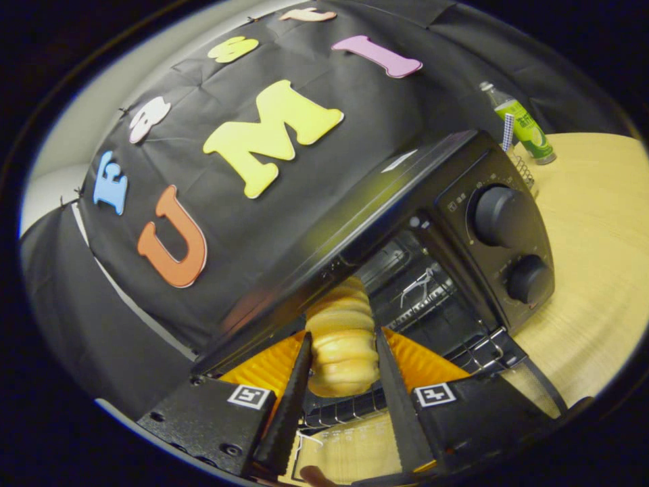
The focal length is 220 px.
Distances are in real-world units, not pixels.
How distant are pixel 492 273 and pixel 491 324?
0.06 m

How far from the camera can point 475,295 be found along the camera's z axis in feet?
0.36

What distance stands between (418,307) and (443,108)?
23.88 inches

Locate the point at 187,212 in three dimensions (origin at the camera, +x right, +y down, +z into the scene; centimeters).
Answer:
(-42.7, -11.2, 58.9)

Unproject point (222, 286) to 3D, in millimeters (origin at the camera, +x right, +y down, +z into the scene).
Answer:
(-304, 141, 598)

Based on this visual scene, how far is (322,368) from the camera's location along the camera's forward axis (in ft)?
0.37

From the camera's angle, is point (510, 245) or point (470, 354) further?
point (470, 354)

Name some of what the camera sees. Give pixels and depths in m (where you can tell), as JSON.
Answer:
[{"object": "golden ridged bread roll", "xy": [343, 358], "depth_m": 0.112}, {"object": "wire rack", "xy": [481, 348]}, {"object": "pale wooden table", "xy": [596, 270]}, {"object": "orange fluted plate", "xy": [258, 368], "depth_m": 0.091}, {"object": "lowered glass door", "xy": [346, 446]}, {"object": "black toaster oven", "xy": [447, 203], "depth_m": 0.090}]

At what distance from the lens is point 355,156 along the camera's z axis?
19.63 inches

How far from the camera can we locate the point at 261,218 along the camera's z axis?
1.828 ft

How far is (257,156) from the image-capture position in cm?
54.4

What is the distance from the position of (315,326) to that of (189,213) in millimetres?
634

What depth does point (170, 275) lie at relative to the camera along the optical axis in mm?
621

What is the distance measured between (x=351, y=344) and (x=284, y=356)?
0.04 m

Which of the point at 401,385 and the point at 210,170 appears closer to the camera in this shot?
the point at 401,385

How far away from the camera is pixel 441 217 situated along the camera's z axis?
0.09 metres

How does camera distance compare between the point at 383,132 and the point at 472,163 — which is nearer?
the point at 472,163

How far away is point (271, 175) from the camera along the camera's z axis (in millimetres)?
542
